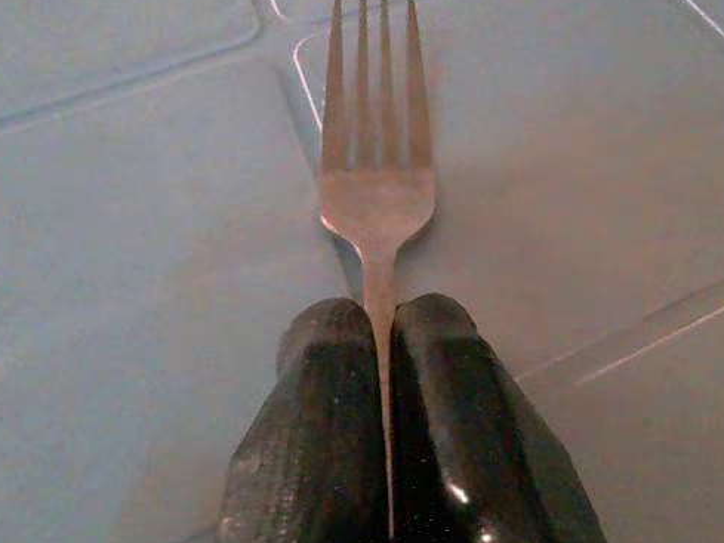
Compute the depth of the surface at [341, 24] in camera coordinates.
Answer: 146mm
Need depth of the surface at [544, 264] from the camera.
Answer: 117mm
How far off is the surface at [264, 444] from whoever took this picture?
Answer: 62mm
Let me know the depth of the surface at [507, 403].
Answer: 65mm
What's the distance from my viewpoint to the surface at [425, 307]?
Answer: 93mm
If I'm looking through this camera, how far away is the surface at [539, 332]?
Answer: 112mm
